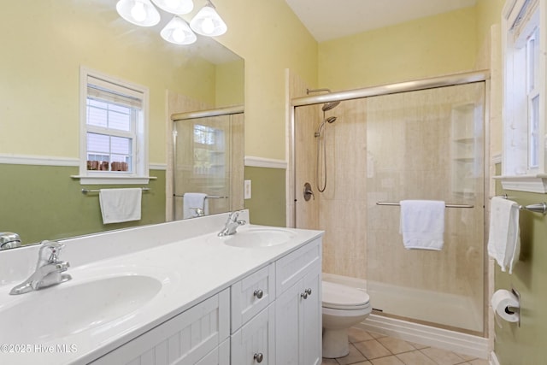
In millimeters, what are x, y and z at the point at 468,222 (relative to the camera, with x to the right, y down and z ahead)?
(1556, 320, 2219)

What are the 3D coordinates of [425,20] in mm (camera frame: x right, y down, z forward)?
(1406, -1497, 2582)

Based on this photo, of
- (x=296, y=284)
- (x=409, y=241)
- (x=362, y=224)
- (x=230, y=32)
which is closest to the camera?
(x=296, y=284)

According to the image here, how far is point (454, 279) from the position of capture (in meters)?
2.33

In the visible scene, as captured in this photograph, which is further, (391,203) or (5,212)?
(391,203)

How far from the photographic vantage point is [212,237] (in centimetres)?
148

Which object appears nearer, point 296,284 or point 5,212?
point 5,212

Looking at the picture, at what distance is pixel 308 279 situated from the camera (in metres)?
1.44

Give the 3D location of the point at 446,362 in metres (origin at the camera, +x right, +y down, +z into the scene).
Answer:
(1.10, 1.15, 1.78)

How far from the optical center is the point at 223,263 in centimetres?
100

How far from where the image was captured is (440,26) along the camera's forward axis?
2.53 metres

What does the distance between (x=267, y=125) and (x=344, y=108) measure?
3.53 ft

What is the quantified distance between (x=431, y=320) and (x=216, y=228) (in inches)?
69.1

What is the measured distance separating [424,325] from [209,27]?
7.93ft

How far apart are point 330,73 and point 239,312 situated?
272 cm

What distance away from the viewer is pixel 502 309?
1.28 metres

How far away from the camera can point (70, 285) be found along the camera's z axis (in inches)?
30.8

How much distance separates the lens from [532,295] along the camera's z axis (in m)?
1.13

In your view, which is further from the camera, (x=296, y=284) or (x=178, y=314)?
(x=296, y=284)

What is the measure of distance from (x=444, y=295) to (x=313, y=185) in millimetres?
1462

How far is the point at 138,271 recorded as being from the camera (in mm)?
903

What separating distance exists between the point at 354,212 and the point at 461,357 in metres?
1.35

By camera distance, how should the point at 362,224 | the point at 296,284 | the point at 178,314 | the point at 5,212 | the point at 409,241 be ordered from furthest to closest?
the point at 362,224 > the point at 409,241 > the point at 296,284 > the point at 5,212 > the point at 178,314
